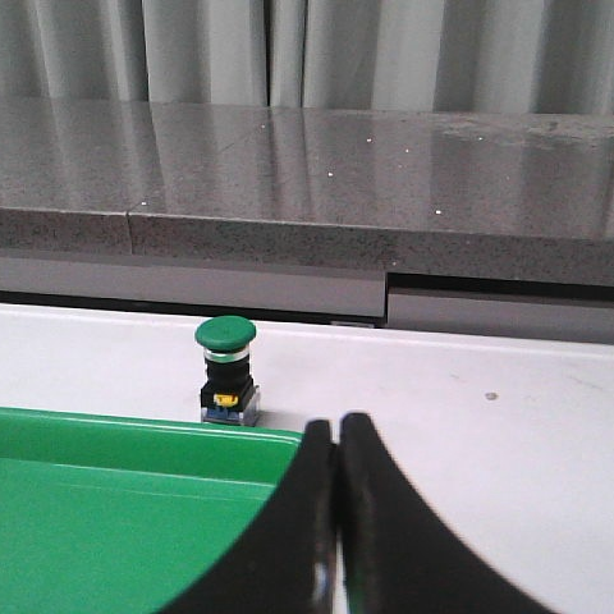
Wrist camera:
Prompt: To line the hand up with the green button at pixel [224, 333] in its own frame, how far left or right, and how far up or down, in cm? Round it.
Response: 7 cm left; 9 cm down

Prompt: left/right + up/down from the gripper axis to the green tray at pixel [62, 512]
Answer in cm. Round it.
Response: 16 cm left; 17 cm down

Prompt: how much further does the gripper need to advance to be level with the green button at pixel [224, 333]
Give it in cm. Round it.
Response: 26 cm

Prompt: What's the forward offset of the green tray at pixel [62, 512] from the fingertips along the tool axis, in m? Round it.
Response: 0.19 m

